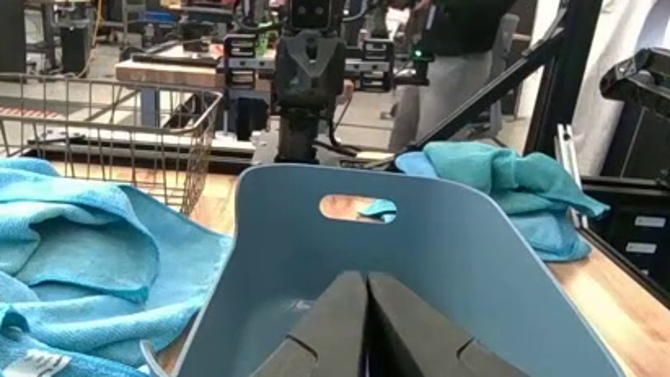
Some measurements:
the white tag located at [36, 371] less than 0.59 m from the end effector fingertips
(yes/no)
Yes.
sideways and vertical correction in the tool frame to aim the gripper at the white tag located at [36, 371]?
0.160 m left, 0.120 m down.
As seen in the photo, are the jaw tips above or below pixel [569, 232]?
Below.
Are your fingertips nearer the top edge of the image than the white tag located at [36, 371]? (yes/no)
Yes.
